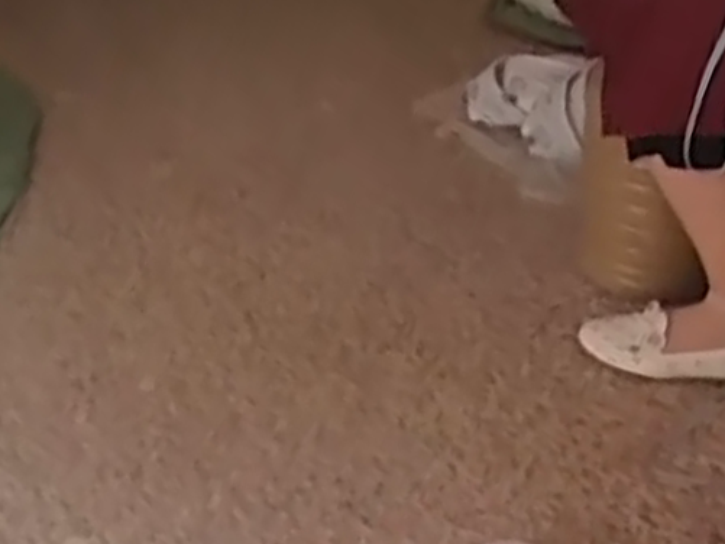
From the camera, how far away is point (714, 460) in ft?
3.637

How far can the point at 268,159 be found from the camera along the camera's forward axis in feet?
5.684

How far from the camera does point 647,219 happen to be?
48.30 inches

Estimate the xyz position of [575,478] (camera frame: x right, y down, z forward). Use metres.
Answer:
(0.221, 0.215, 1.114)

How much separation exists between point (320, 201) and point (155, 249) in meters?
0.270

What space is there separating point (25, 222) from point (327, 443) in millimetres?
662

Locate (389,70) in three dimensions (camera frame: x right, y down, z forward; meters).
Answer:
(0.052, -0.382, 2.000)

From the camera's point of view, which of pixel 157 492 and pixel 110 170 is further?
pixel 110 170

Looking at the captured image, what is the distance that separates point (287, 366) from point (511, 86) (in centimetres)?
59.5

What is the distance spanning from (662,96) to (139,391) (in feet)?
2.210

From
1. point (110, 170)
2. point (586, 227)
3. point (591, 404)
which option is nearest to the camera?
point (591, 404)

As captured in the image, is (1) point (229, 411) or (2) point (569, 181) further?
(2) point (569, 181)

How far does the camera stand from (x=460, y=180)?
5.271 ft

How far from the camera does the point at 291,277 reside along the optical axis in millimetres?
1400

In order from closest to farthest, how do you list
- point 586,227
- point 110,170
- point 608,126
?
point 608,126, point 586,227, point 110,170

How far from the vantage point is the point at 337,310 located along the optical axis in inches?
53.10

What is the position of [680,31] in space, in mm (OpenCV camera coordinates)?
(310, -235, 1040)

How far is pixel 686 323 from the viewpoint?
3.898ft

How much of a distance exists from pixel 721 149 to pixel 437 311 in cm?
42.0

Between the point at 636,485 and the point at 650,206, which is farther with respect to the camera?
the point at 650,206

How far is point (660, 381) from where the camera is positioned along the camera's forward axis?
1.208 metres

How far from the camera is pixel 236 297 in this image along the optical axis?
1388mm

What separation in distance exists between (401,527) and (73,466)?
377mm
